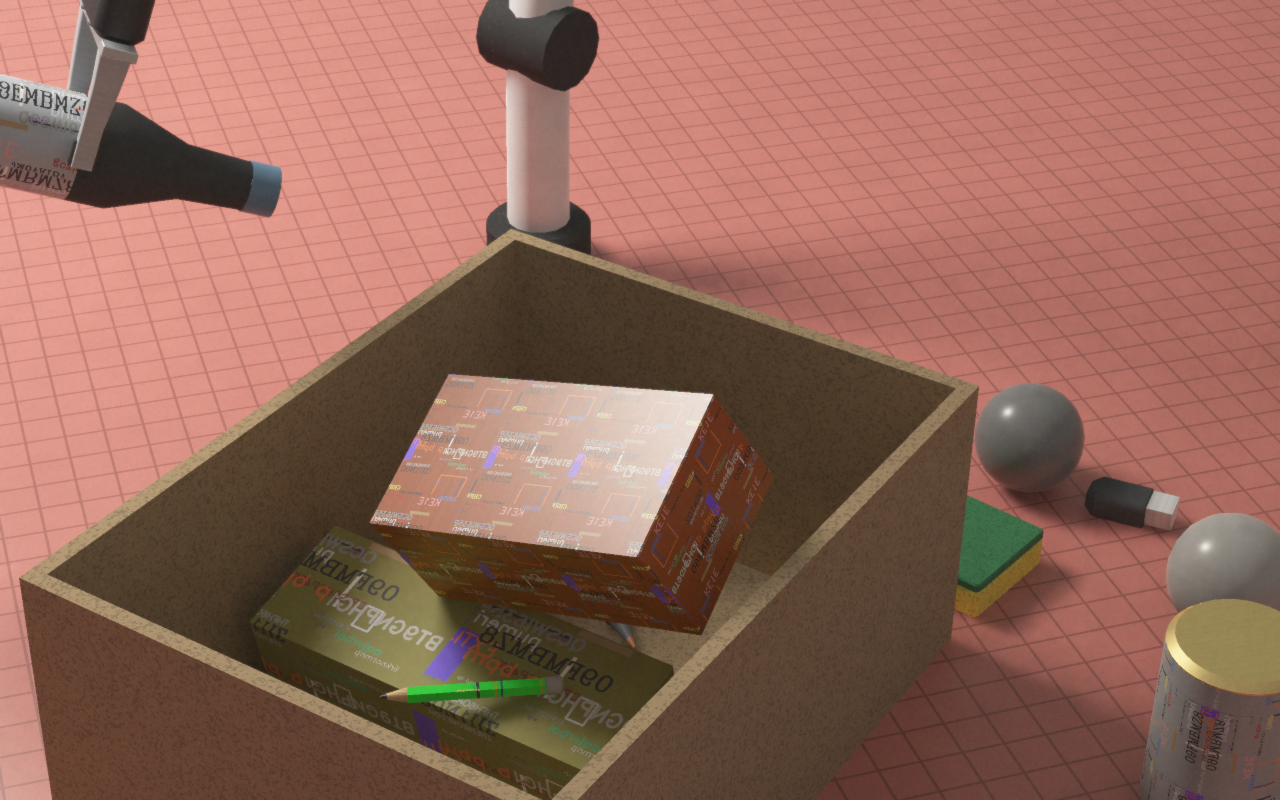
* **depth to the bottle at (122, 157) (feet):** 4.4
* **distance camera to the ball at (1225, 562) (feet):** 4.5
* **camera-to-box at (576, 500) distance (feet):** 3.8
* **camera distance difference point (285, 353) vs point (160, 601) (feet):** 1.3
* **point (337, 340)-the pencil at (478, 690) closer to camera:** pencil at (478, 690)
